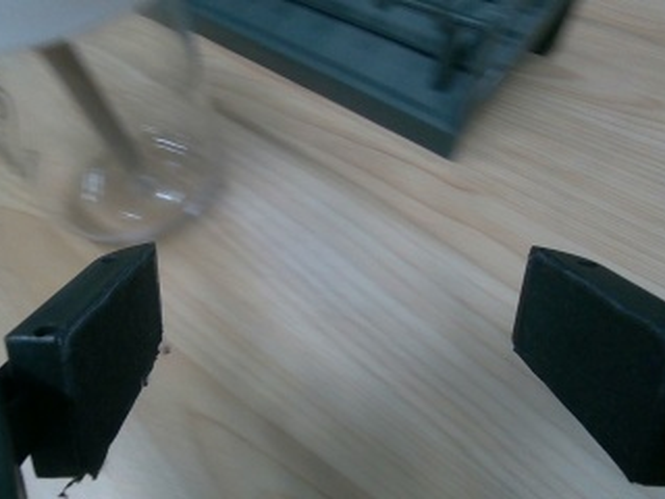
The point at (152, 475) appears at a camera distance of 12.2 centimeters.
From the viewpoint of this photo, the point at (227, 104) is 21.6 centimeters away.
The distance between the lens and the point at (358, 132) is 20.3 centimeters.
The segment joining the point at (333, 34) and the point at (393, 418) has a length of 17.3 centimeters.
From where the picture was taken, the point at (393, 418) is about 13.2 centimeters away.
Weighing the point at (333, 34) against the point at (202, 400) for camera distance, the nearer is the point at (202, 400).
